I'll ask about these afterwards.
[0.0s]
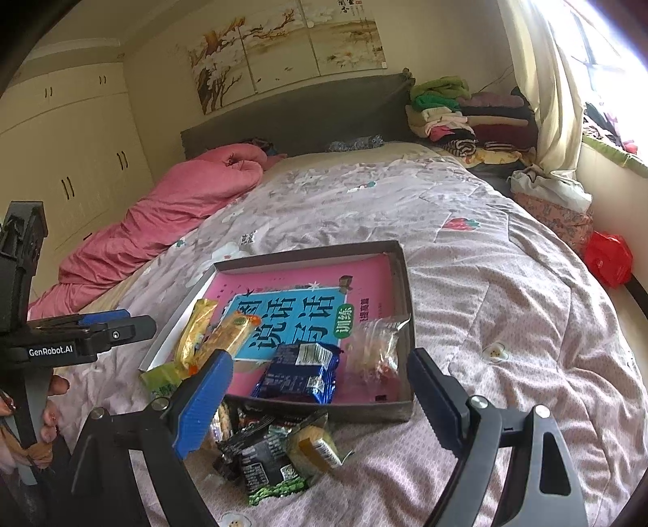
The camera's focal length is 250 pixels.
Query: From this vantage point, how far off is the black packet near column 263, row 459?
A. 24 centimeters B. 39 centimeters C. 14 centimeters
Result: C
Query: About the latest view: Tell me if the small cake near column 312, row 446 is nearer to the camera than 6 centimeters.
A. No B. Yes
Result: A
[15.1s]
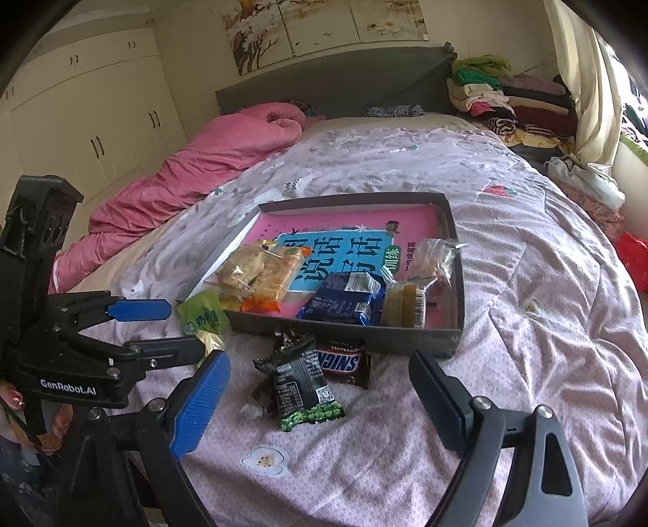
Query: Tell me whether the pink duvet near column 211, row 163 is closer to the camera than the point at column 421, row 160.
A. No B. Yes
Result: A
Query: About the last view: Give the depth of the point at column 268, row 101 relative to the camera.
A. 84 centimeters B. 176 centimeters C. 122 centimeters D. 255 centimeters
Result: B
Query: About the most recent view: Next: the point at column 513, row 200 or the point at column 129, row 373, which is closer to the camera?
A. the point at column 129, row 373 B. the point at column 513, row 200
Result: A
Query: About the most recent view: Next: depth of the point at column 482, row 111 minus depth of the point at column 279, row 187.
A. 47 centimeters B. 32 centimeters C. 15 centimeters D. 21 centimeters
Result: A
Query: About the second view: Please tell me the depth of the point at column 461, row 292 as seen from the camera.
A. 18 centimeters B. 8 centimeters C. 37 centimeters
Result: A
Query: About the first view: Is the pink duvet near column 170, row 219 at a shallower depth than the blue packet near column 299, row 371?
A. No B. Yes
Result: A
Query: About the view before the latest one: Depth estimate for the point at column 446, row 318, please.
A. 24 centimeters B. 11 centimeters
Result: A
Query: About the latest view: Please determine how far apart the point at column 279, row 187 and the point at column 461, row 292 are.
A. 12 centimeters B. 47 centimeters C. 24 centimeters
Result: B
